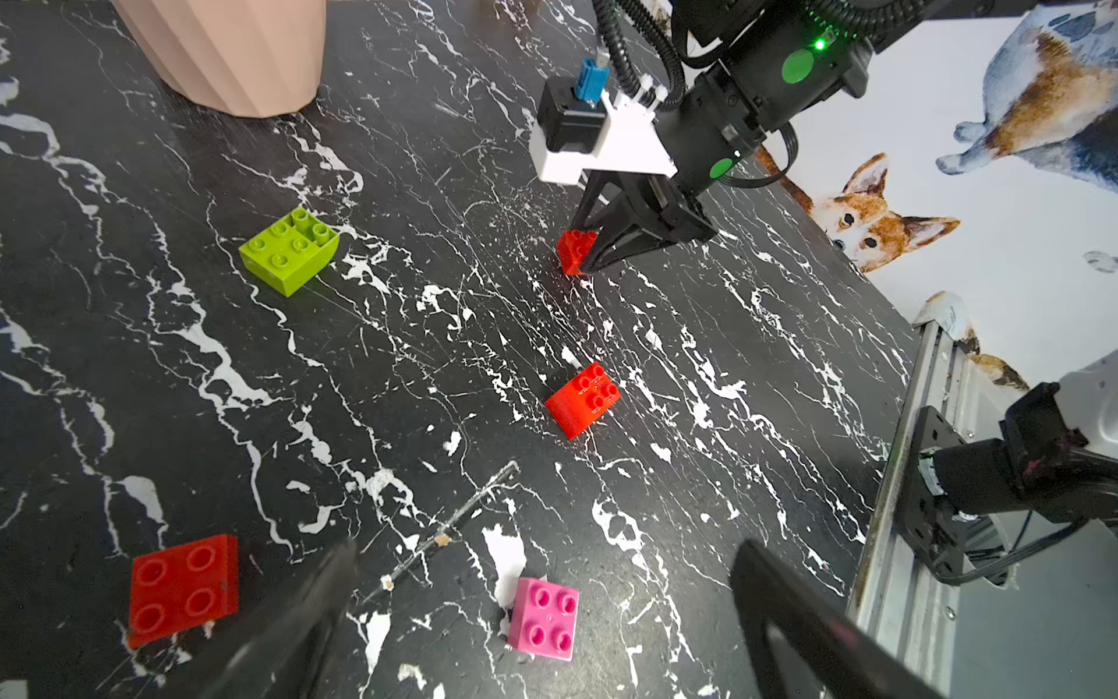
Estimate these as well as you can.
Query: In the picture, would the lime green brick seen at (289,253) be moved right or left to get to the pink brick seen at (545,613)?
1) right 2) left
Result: 1
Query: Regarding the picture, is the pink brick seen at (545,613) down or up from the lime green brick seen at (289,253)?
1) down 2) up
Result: 1
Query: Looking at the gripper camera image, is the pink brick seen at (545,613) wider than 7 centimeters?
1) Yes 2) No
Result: 2
